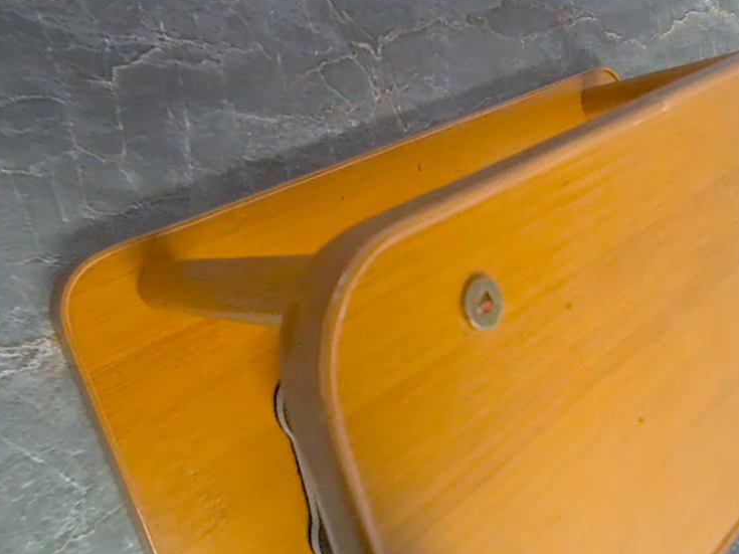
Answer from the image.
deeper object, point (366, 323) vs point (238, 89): Point (238, 89)
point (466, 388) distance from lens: 3.7 inches
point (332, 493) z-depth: 3.3 inches
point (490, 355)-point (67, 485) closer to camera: Point (490, 355)
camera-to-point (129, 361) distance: 8.0 inches
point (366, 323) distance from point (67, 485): 6.1 inches
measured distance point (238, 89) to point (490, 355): 6.5 inches
